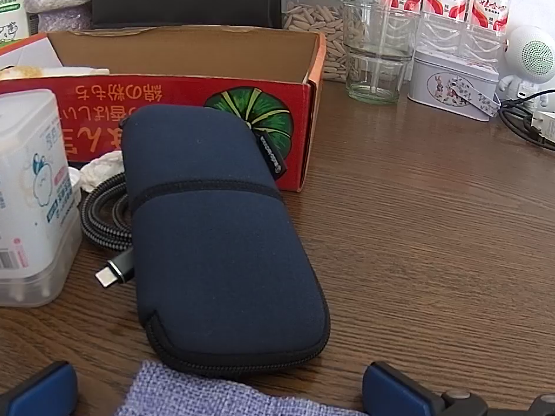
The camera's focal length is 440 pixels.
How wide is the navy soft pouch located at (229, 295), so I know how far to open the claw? Around 6.3 centimetres, I'd say.
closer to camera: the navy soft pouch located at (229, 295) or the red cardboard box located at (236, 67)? It looks like the navy soft pouch is nearer.
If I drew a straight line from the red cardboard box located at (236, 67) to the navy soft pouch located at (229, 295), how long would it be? They're about 36.0 centimetres apart.
